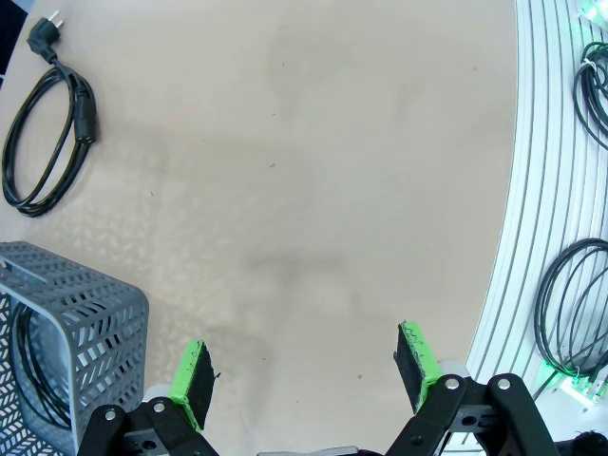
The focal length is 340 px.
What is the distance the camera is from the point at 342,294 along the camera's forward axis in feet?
0.929

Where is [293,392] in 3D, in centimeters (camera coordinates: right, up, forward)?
(-1.0, -14.7, 29.2)

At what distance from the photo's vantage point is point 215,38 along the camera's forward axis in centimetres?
27.4

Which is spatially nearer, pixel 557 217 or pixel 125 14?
pixel 125 14

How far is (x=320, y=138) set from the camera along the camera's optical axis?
0.905ft

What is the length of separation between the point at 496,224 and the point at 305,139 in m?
0.183

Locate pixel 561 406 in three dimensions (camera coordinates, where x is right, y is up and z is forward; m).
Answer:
(0.413, -0.278, 0.387)

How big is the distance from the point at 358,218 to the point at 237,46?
18.7 cm

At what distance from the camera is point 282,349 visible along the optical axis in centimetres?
28.9

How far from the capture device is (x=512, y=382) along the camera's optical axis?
0.277 feet

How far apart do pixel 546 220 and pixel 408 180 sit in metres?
0.301

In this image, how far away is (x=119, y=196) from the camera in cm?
28.8

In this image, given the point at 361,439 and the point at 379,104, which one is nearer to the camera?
the point at 379,104

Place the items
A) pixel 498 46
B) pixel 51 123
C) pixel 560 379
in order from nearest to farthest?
1. pixel 498 46
2. pixel 51 123
3. pixel 560 379

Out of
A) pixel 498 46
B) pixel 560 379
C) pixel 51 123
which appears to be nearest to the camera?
pixel 498 46

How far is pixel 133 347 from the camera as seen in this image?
27.0 cm

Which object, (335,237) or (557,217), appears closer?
(335,237)

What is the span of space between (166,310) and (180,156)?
5.47 inches

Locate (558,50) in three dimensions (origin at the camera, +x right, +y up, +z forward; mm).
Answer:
(409, 293, 387)

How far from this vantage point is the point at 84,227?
0.961 ft

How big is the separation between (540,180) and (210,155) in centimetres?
43.8

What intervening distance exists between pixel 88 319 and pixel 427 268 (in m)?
0.264

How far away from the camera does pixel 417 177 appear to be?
274 millimetres
